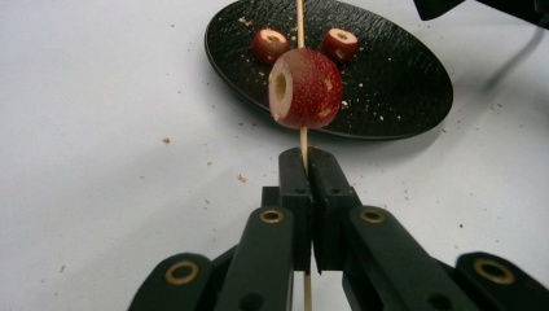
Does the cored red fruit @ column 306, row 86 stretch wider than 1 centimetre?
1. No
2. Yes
2
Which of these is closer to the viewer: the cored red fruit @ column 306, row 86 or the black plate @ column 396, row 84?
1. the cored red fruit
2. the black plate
1
